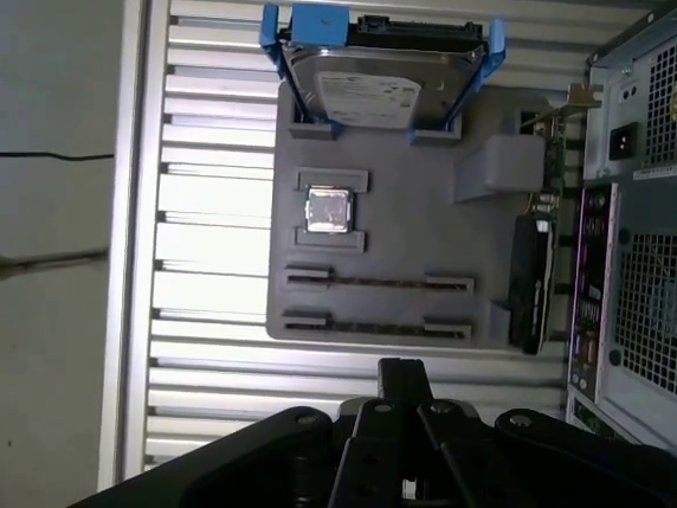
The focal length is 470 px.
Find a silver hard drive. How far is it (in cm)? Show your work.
Location: (374, 87)
Edges: (275, 63), (482, 82)
Size in the image = √((482 − 275)² + (82 − 63)²) = 208 px
Physical size ≈ 11.1 cm
Depth = focal length × physical size / size in the image = 470 × 11.1 / 208 = 25.1 cm
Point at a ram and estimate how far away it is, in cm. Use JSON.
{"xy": [380, 281], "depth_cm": 36.9}
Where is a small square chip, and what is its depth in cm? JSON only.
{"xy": [329, 210], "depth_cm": 35.8}
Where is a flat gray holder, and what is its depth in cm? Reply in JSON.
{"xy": [463, 237], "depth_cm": 37.1}
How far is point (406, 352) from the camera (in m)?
0.37
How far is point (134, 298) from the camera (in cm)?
37.7
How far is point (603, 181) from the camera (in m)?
0.34
